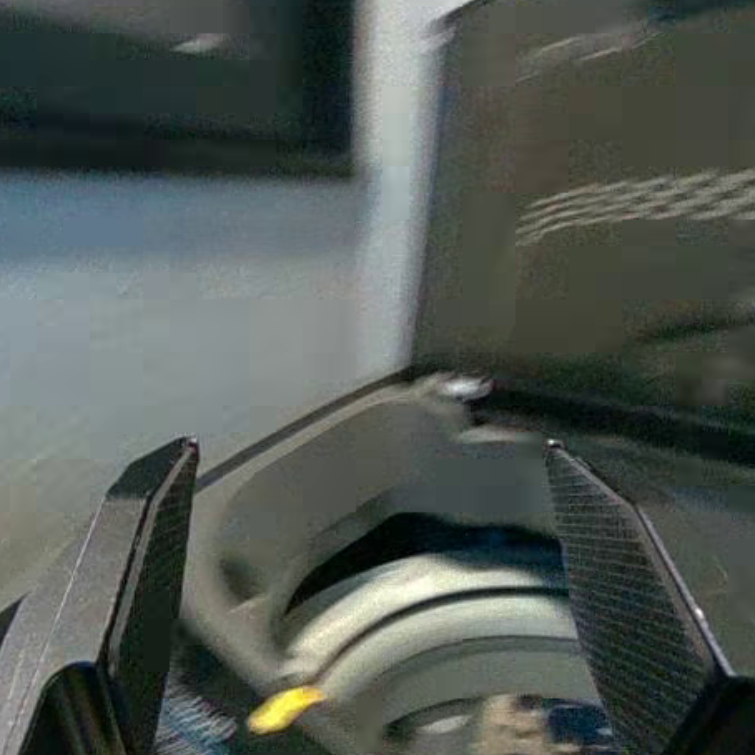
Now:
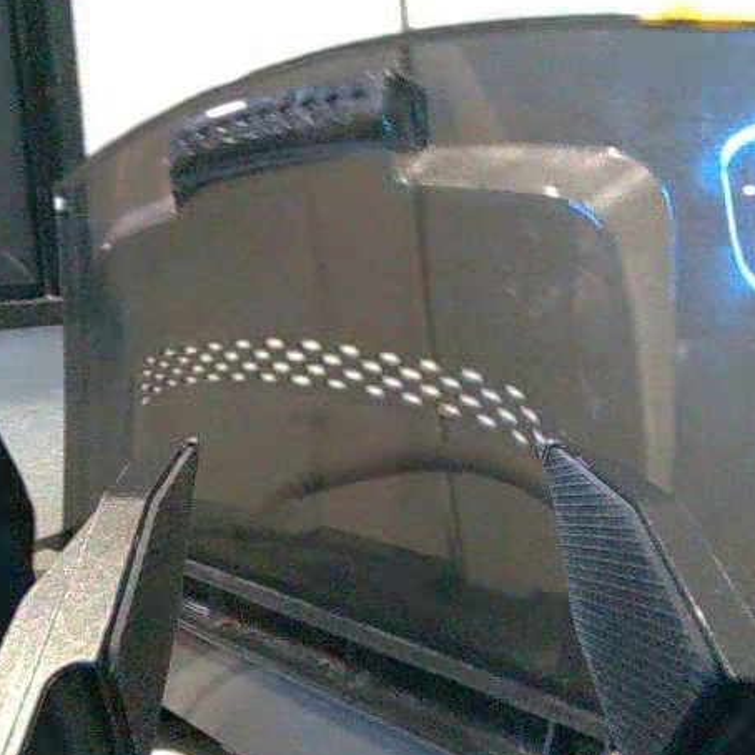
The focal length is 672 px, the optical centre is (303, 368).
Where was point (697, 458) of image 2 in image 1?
out of view
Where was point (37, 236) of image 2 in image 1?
[309, 90]
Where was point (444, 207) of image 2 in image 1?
out of view
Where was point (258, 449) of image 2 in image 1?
[673, 280]
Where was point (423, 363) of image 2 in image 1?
out of view
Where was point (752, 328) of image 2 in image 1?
out of view
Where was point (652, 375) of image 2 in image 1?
out of view
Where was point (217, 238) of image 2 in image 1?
[679, 82]
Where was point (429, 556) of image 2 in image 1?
out of view
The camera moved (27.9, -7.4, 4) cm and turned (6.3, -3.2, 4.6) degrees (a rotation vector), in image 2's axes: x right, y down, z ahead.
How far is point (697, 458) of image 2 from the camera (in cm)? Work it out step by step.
Same point in image 1: out of view, so can't triangulate
Depth ≈ 22.8 cm
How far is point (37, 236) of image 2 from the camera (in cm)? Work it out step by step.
Same point in image 1: (309, 90)
Lens distortion: small
With the camera's turn undone = (309, 90) rotated by (-6.3, 3.2, -4.6) degrees = (327, 172)
Shift in x = 327 − 37 = 290 px
Pixels from centre = 327 − 303 = 24 px
Depth = (focal length × move right − pixels from centre × move ahead) / shift = (672 × 27.9 − 24 × 4) / 290 = (18748.8 − 96) / 290 = 18652.8 / 290 = 64.3 cm
